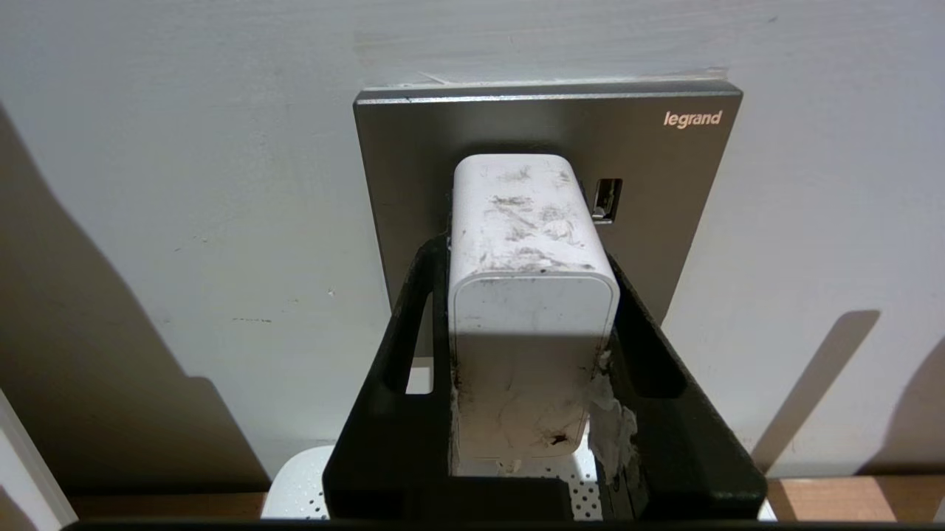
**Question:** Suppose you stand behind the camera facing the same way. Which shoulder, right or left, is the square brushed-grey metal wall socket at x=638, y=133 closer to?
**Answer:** Right

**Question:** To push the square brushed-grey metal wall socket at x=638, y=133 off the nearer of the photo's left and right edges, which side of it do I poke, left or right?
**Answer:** Left

